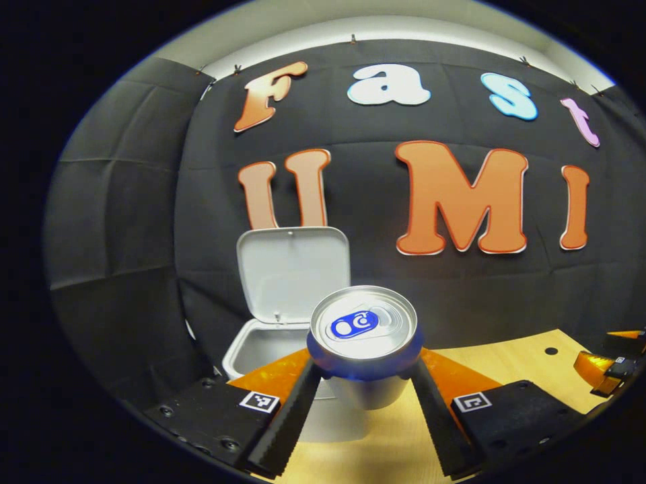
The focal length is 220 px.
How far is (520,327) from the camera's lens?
0.435 metres

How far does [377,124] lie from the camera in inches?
19.00

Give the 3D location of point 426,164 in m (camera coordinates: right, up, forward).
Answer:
(0.245, 0.220, 0.452)

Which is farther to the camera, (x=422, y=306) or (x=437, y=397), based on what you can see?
(x=422, y=306)

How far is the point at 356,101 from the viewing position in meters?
0.491

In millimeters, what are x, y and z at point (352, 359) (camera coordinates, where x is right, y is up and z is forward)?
(12, -64, 88)

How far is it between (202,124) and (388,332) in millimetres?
1012

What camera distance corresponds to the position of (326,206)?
0.549m

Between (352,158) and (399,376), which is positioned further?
(352,158)

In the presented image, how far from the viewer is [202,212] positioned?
0.686 m

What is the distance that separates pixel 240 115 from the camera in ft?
2.071

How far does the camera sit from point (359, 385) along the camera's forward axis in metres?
0.092

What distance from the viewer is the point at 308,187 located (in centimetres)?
55.5

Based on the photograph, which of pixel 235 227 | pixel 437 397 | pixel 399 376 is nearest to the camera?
pixel 437 397

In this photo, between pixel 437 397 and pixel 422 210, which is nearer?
pixel 437 397

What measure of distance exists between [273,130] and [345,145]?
0.857 ft

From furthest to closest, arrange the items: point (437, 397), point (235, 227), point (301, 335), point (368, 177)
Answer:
1. point (235, 227)
2. point (368, 177)
3. point (301, 335)
4. point (437, 397)

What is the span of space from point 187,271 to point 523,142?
1228 millimetres

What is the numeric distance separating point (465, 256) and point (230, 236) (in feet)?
2.331

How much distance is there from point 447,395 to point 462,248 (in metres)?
0.503

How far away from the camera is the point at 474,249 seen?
0.457m

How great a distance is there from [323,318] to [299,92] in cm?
76.6

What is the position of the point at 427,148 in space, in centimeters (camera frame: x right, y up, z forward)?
(25.0, 27.1, 44.3)
